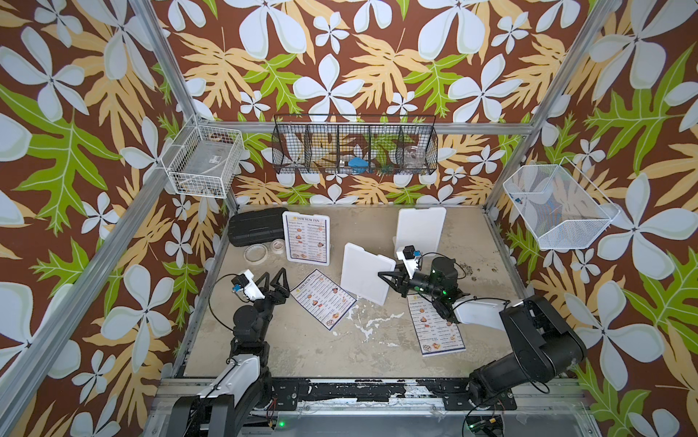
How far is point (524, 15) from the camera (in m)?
0.715
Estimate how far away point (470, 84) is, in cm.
84.8
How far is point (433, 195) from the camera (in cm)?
123.0
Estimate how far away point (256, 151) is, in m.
1.048
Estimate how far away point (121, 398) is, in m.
0.639
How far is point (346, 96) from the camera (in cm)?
88.0
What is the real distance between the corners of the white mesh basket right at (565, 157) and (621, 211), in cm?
24.8
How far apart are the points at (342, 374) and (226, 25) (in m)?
1.046
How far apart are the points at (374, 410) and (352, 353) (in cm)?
16.2
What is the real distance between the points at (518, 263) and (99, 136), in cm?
135.5
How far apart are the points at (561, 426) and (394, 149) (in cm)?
97.4
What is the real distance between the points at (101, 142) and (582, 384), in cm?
138.8
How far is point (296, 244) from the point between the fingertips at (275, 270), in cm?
18.5
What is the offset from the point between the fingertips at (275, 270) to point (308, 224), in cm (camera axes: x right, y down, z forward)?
8.6, -14.6, 10.8
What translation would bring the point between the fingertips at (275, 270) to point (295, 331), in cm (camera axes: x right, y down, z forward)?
5.0, 21.0, 5.8
